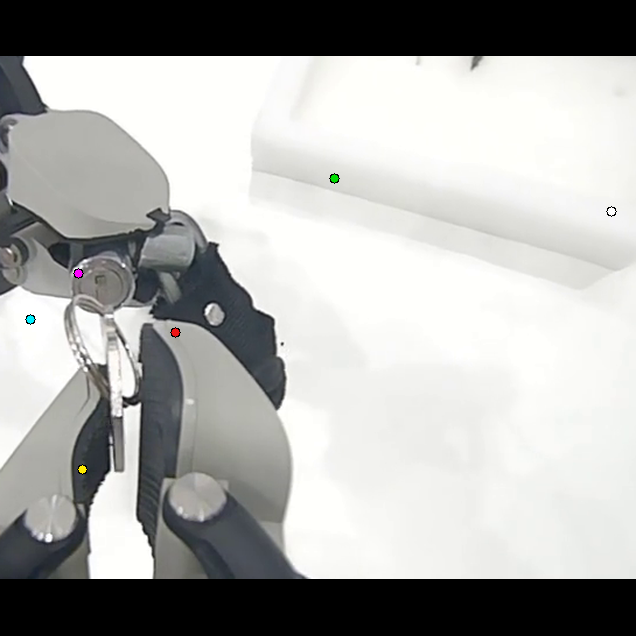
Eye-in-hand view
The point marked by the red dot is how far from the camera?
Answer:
114 millimetres.
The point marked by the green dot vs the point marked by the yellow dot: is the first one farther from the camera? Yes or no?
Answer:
Yes.
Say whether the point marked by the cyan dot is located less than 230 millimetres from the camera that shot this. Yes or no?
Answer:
No.
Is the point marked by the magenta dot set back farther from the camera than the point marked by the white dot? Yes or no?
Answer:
No.
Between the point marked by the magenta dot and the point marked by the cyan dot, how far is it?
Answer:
288 millimetres.
